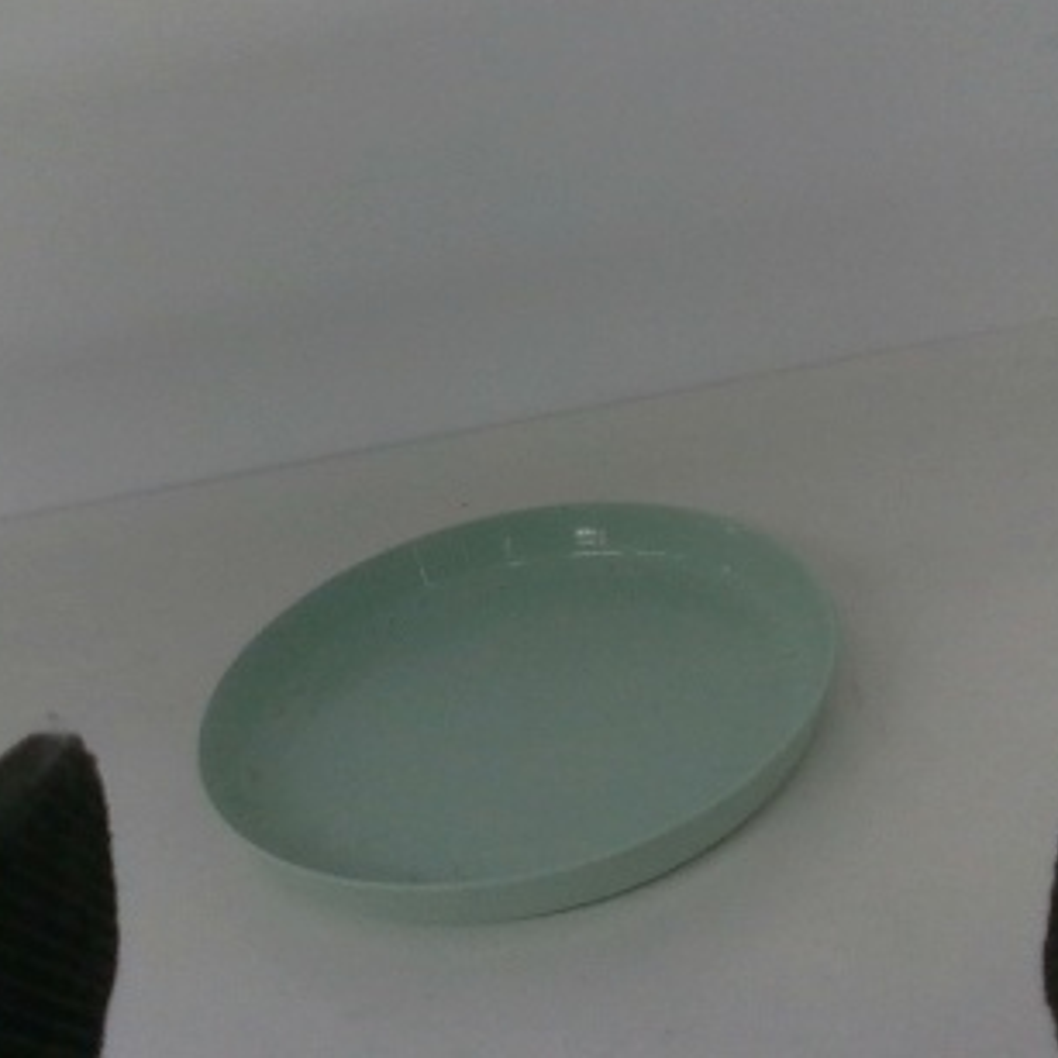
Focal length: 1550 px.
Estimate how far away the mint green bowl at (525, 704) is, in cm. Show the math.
Actual span ~ 18.1 cm
Opposite edges: (209, 793), (837, 636)
Span in pixels = sqrt((837 - 209)**2 + (793 - 636)**2) = 647 px
Distance from the camera = focal length * actual span / span in pixels = 1550 * 18.1 / 647 = 43.4 cm
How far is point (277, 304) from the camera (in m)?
0.628
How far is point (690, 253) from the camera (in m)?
0.617
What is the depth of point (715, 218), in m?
0.611
